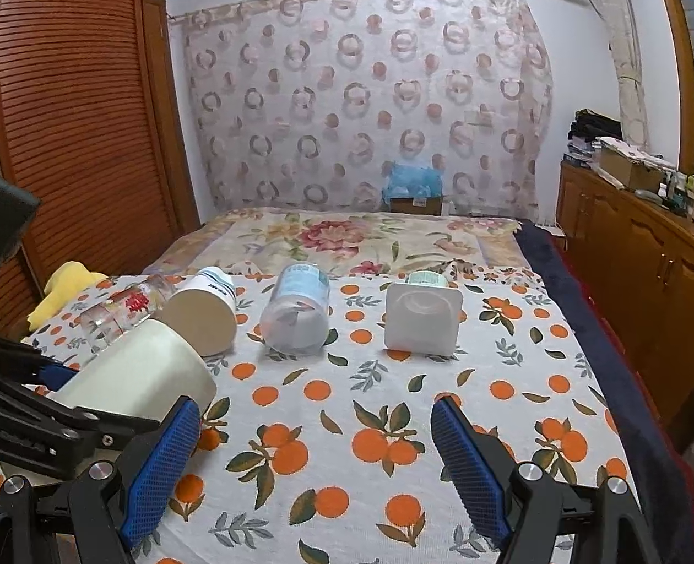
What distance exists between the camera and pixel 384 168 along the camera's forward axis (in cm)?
206.2

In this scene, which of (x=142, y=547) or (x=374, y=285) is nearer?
(x=142, y=547)

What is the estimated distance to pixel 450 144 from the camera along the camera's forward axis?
6.251 ft

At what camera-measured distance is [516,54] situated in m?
1.51

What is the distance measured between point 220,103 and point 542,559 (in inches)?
96.30

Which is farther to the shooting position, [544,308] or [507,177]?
[507,177]

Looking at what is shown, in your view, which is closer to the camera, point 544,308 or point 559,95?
point 544,308

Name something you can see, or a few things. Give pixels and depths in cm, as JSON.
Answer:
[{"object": "yellow plush toy", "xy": [64, 283], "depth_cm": 54.4}]

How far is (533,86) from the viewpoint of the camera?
158.4cm

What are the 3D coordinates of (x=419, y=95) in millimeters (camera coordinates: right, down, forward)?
(459, -1132, 1798)

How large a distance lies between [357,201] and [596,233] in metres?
1.49

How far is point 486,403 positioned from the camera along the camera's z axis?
232 millimetres

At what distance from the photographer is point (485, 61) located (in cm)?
158.8

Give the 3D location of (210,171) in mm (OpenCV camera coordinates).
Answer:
(-950, -812, 2195)

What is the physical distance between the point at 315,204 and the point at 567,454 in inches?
86.09

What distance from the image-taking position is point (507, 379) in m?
0.25

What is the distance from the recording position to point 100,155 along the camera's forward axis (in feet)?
2.88

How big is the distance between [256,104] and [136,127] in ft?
3.54
